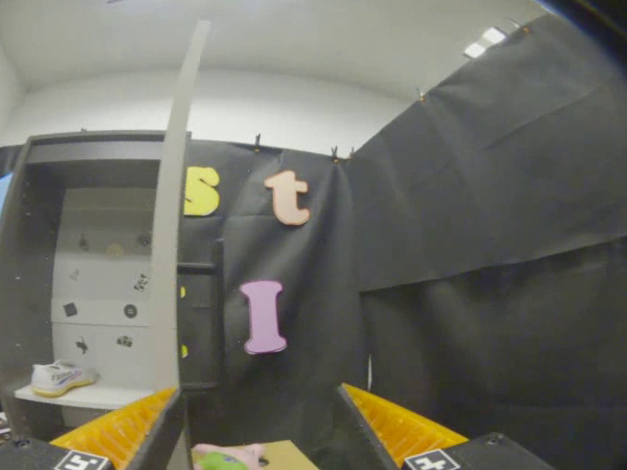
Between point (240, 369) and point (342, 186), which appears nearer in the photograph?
point (240, 369)

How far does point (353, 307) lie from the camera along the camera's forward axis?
1198 mm

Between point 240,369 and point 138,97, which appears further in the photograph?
point 138,97

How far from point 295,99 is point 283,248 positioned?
1124mm

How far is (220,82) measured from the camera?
1541 millimetres

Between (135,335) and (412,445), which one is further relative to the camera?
(135,335)

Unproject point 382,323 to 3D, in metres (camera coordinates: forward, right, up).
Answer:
(1.102, 0.283, -0.387)

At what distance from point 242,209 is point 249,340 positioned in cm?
59.7

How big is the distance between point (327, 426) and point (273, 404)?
277mm

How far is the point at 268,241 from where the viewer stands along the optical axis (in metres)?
1.176

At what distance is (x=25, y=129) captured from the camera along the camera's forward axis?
1.009 meters

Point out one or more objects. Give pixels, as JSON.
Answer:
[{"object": "grey shoe cabinet", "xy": [23, 261]}, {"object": "white shoe", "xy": [62, 377]}]

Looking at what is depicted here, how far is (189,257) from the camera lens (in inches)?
40.81

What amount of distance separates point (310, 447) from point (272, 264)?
0.914m

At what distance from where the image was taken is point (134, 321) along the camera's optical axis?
2.189 feet

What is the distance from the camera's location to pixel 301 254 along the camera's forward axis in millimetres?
1179

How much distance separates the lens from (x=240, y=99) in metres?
1.539

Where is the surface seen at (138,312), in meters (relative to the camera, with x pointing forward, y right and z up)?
(0.680, -0.471, -0.236)
